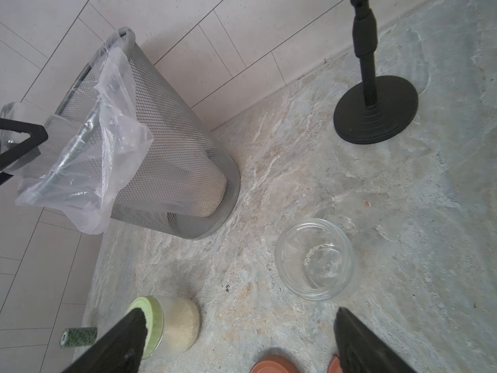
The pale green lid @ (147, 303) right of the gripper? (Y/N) N.
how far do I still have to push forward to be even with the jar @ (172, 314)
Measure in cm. Roughly 15.9 centimeters.
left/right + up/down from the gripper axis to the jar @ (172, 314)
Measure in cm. 10.5 centimeters left; 21.8 centimeters down.
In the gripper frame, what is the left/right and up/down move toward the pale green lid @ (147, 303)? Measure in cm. 14.0 centimeters left; 19.3 centimeters down.
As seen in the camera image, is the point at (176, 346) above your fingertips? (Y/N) N.
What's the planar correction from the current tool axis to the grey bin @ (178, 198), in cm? 10.4 centimeters left; 7.6 centimeters down.
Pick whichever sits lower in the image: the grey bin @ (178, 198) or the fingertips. The fingertips.
